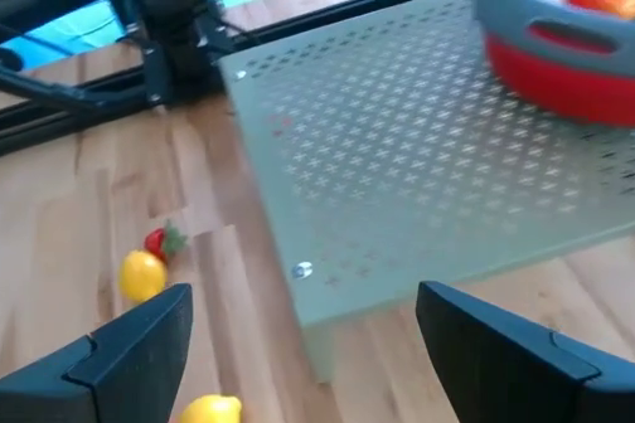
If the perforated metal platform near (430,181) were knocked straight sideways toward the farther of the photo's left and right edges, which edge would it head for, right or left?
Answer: Left.
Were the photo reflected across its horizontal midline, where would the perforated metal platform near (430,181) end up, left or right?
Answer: Right.
